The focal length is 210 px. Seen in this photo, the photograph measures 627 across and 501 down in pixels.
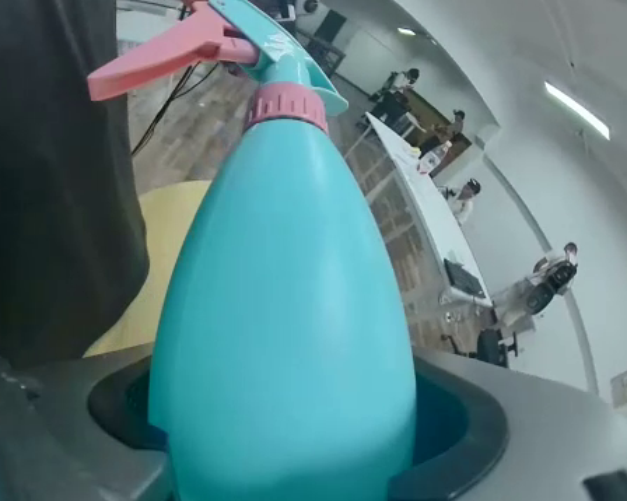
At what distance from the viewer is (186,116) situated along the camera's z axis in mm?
1798

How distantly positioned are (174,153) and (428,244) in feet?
6.752

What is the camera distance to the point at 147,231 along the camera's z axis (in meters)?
0.360

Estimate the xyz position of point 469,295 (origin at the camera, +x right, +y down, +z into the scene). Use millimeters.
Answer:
(795, 237, 962)

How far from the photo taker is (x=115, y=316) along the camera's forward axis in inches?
9.98

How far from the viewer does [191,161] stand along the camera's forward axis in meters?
1.579

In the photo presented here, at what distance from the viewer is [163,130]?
155.5 cm

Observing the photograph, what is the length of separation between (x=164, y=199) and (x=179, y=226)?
83mm

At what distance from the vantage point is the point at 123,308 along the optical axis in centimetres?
27.1

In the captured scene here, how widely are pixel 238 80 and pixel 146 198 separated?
3778mm

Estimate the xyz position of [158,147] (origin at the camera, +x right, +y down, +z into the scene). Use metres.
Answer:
(-1.357, -0.908, 1.456)

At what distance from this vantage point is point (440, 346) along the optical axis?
2.162 m

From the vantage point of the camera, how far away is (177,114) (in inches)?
68.74

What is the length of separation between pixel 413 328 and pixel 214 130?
294.4 centimetres
